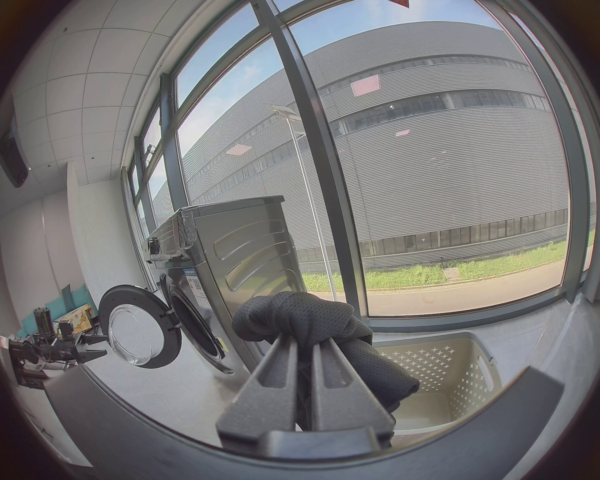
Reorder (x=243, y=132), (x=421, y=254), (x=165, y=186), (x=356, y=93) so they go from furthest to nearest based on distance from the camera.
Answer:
(x=165, y=186)
(x=243, y=132)
(x=421, y=254)
(x=356, y=93)

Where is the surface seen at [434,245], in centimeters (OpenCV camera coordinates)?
(62.0, 2.5, 61.7)

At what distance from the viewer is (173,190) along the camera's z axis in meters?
1.337

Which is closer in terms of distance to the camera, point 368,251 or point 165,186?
point 368,251

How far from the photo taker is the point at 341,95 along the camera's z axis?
0.569 meters

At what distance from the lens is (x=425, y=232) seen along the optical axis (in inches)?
24.57

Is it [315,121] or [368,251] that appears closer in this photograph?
[315,121]

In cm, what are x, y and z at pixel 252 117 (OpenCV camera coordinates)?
(-30.2, -77.9, 86.3)

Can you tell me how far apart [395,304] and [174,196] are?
2.027 meters

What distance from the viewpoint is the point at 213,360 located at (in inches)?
21.58

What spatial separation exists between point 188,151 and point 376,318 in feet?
6.904

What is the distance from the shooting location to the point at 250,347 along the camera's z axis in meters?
0.384

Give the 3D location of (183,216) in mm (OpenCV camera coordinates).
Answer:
(-246, -50, 297)

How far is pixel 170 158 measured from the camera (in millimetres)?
1298

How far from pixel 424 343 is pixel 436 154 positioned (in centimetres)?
71.1

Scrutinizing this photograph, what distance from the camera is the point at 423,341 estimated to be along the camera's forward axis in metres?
0.360

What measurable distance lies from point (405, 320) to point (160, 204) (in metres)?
3.010

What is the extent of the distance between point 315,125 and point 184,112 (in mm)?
1532

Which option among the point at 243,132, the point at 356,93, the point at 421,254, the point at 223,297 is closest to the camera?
the point at 223,297

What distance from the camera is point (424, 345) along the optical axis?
1.181 ft

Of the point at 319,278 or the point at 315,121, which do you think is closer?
the point at 315,121

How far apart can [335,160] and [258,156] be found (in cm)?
52.1

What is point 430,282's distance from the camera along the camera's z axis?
0.665 meters
